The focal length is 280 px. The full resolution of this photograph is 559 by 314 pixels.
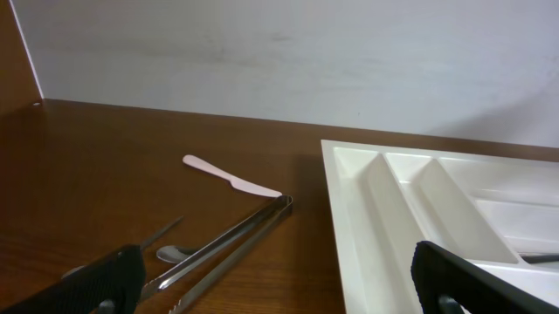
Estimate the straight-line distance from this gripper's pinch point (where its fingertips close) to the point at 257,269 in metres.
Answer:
0.208

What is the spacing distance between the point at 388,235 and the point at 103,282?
323 mm

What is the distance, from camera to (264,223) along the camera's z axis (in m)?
0.345

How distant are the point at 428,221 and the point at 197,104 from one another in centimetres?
50.1

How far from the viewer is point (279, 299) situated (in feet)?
0.853

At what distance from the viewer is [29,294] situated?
0.801 feet

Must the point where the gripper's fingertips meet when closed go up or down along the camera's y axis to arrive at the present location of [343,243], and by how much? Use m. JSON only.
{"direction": "down", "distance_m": 0.044}

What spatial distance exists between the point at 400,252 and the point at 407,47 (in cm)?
41.3

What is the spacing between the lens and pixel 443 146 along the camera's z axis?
579 millimetres

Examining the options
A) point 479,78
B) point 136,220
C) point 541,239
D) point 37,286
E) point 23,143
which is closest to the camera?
point 37,286

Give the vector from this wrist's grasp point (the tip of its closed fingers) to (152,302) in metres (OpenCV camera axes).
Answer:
(-0.112, 0.094, 0.153)

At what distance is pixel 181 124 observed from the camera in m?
0.576

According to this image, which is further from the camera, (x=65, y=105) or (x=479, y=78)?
(x=65, y=105)

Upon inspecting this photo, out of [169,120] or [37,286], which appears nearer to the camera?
[37,286]

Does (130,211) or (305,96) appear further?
(305,96)

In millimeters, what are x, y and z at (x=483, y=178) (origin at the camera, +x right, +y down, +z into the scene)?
(315, 32, 437)

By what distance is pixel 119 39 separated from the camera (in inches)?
22.60

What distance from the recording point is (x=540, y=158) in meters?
0.569

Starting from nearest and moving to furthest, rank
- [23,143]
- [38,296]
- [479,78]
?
[38,296] < [23,143] < [479,78]

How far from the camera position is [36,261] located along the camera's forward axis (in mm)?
273

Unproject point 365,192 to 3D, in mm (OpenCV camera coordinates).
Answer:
(125, 51, 419)

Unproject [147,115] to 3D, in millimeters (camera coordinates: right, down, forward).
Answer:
(-283, -89, 597)

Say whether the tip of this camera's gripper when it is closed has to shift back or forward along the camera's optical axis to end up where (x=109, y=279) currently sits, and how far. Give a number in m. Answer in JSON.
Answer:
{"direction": "back", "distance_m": 0.019}

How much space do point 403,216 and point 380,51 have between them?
1.196 feet

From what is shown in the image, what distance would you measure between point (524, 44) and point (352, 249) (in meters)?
0.568

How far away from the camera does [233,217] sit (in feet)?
1.148

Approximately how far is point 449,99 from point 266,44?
39.4 centimetres
